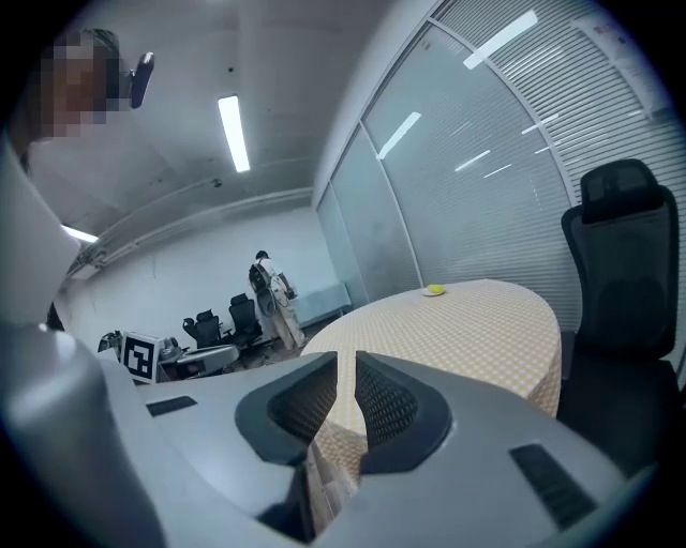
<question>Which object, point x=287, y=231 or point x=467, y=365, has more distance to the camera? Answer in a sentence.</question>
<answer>Looking at point x=287, y=231 and point x=467, y=365, the one further back is point x=287, y=231.</answer>
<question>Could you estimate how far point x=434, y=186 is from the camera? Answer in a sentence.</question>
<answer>In this image, the depth of point x=434, y=186 is roughly 37 inches.</answer>
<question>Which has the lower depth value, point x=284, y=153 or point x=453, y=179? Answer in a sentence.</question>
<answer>Looking at point x=284, y=153 and point x=453, y=179, what sits nearer the lens is point x=453, y=179.</answer>
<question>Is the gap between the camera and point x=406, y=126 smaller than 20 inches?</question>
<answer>No</answer>
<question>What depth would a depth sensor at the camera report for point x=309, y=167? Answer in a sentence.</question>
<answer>The depth at point x=309, y=167 is 109 inches.</answer>
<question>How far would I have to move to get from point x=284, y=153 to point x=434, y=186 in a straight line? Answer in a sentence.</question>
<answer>The actual distance between point x=284, y=153 and point x=434, y=186 is close to 120 inches.</answer>
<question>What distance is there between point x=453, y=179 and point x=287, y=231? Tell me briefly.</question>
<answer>Straight-line distance, point x=453, y=179 to point x=287, y=231: 119 inches.</answer>
